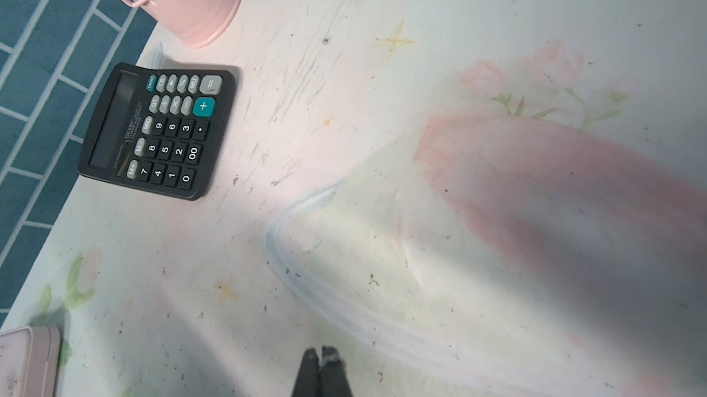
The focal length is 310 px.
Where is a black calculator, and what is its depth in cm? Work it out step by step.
Position in the image: (151, 142)
Edge pixels: (141, 189), (171, 69)
Span in the image = √((171 - 141)² + (189 - 69)²) = 124 px
Physical span ≈ 11.9 cm
Distance from the camera = focal length × physical span / span in the image = 310 × 11.9 / 124 = 29.8 cm
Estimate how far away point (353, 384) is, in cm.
18.4
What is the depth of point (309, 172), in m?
0.238
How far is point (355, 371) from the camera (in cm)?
18.6
